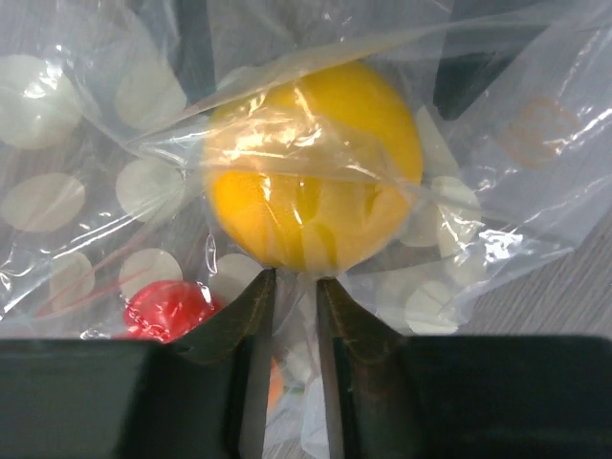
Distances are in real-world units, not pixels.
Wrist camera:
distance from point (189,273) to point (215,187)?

0.061m

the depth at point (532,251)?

0.180m

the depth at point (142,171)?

0.165m

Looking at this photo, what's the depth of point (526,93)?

0.160m

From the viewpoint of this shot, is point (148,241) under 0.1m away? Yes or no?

no

